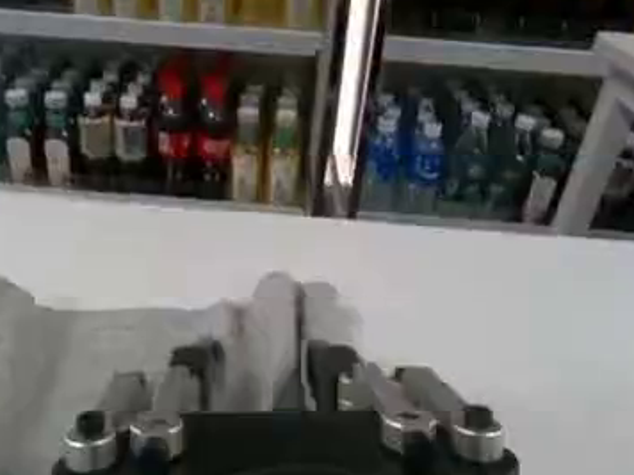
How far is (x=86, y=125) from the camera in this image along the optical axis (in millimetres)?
989

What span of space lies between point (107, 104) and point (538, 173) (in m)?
0.752

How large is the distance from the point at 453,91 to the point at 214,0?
445mm

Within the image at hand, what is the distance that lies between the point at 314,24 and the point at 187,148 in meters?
0.313

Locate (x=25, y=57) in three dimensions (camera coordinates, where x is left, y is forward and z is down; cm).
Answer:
(53.8, 103.1, -33.2)

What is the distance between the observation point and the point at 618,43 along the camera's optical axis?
835 millimetres

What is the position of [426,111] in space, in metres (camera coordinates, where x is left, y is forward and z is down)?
(-0.191, 1.074, -0.224)

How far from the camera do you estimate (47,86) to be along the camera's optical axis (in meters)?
1.026

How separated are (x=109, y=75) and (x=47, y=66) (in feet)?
0.394

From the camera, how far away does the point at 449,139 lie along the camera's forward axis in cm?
110.7

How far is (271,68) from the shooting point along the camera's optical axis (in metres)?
1.077

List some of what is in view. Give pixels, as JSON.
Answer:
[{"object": "grey shirt", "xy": [31, 379]}]

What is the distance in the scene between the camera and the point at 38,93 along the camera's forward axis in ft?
3.339

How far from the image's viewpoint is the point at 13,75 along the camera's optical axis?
3.372 ft

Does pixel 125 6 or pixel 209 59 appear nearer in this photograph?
pixel 125 6

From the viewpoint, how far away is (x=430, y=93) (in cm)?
110.5
